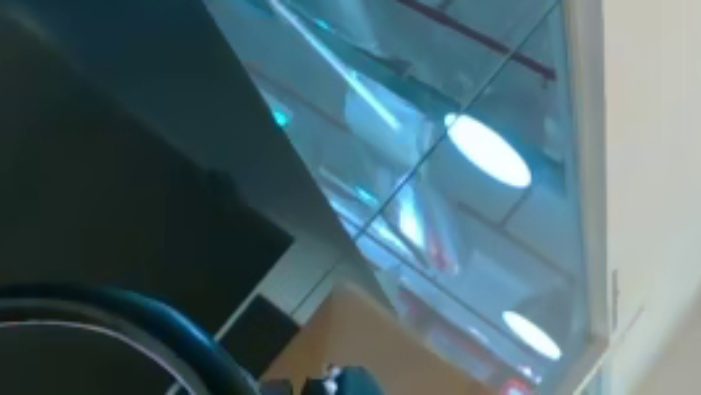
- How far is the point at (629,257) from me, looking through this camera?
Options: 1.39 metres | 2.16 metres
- 2.16 metres
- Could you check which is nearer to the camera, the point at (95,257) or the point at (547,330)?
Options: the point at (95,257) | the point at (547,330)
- the point at (95,257)
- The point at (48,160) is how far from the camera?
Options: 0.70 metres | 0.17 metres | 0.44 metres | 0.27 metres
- 0.70 metres
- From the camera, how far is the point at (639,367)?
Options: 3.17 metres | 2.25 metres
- 3.17 metres
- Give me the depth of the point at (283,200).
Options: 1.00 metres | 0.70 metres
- 1.00 metres
